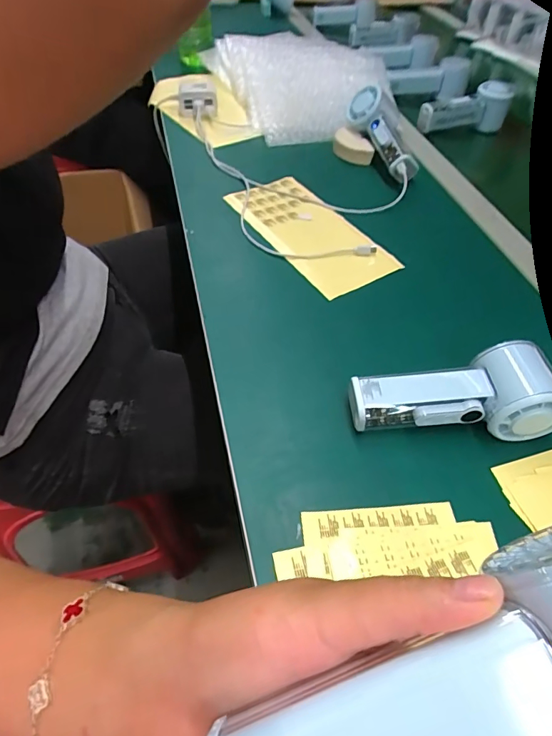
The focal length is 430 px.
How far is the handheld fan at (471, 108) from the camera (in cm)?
67.9
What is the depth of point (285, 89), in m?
0.68
